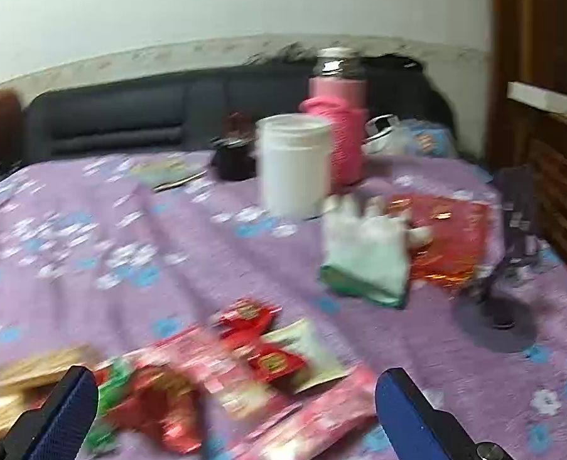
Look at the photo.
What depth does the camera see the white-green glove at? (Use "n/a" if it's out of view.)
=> About 33.5 centimetres
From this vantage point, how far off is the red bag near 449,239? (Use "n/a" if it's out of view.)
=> About 35.9 centimetres
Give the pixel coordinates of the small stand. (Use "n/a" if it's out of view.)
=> 500,314
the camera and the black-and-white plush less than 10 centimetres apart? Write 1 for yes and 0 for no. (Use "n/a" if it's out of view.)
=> n/a
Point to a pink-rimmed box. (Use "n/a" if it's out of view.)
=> n/a
